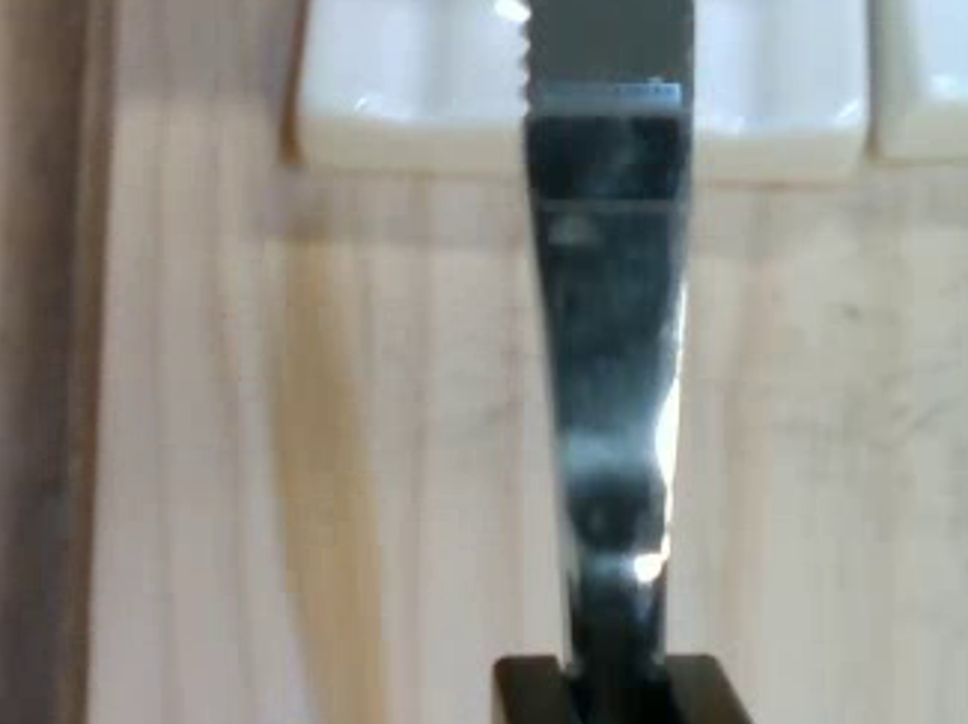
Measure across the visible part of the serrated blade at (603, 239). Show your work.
True span ~ 1.2 cm
Endpoints: (537, 238), (683, 242)
Span in pixels = sqrt((683 - 537)**2 + (242 - 238)**2) = 146 px
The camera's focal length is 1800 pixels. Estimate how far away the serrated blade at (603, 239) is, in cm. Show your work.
Distance = focal length * true span / span in pixels = 1800 * 1.2 / 146 = 14.8 cm
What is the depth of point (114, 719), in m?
0.333
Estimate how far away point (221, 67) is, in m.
0.360
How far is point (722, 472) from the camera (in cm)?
33.1
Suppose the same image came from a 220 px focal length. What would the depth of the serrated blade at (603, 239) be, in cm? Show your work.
Distance = focal length * true span / span in pixels = 220 * 1.2 / 146 = 1.8 cm
